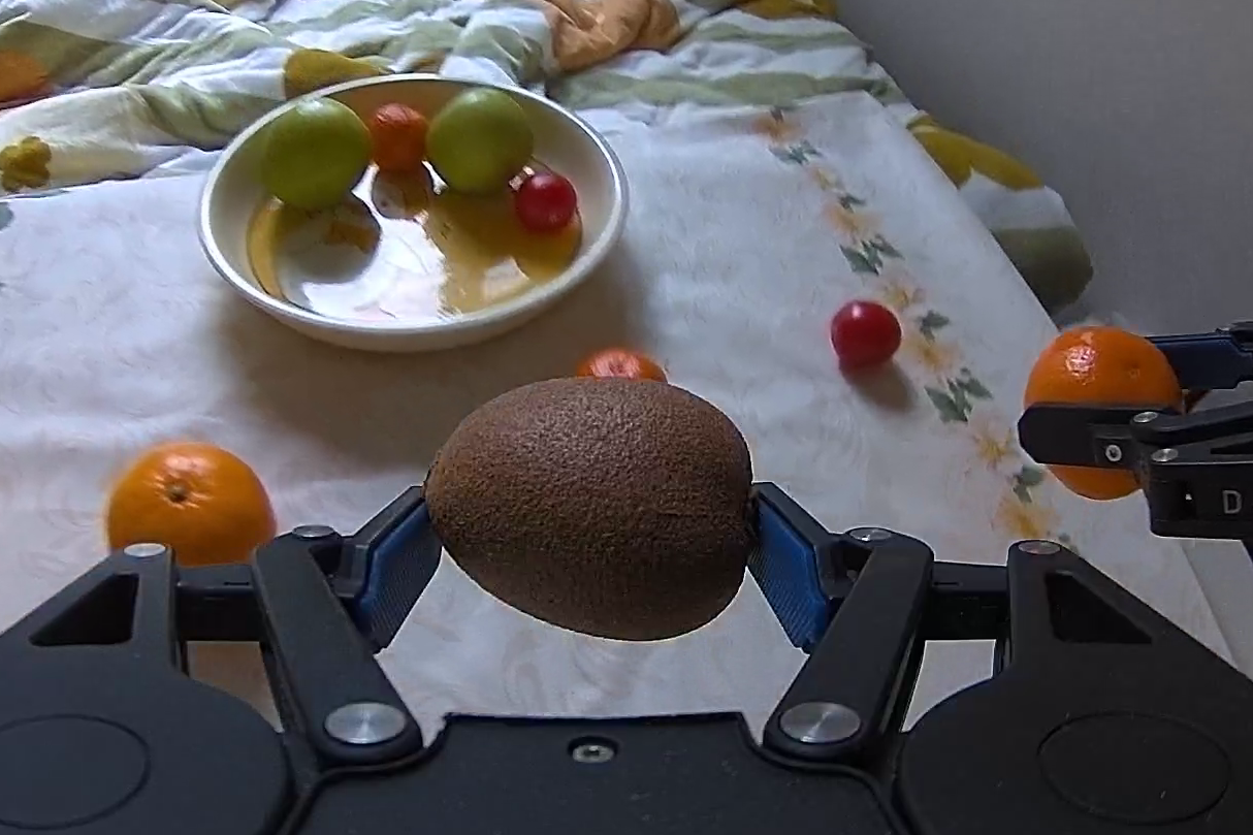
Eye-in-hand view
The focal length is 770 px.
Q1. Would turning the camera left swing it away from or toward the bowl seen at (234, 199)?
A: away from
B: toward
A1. B

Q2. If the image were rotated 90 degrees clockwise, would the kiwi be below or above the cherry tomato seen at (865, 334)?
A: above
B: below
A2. A

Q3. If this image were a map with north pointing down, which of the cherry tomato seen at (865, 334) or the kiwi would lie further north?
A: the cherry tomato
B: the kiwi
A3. B

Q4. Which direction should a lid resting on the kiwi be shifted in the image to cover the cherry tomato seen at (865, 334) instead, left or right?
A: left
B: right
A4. B

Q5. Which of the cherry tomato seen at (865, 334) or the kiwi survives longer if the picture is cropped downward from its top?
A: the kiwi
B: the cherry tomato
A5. A

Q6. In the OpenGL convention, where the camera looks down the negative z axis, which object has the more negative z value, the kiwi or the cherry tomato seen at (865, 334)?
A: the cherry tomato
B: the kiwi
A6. A

